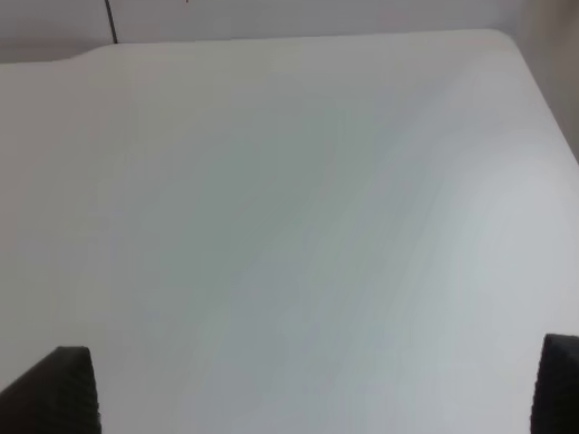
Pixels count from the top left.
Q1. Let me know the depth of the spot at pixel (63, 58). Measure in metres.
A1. Roughly 0.647 metres from the viewpoint.

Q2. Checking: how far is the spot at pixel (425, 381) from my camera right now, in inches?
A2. Close to 15.7 inches.

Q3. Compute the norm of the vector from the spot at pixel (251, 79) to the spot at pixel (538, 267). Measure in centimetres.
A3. About 30.3 centimetres apart.

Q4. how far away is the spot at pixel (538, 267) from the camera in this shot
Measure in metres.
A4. The camera is 0.463 metres from the spot at pixel (538, 267).

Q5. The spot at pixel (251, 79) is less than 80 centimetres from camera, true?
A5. yes

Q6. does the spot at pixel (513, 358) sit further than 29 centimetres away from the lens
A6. yes

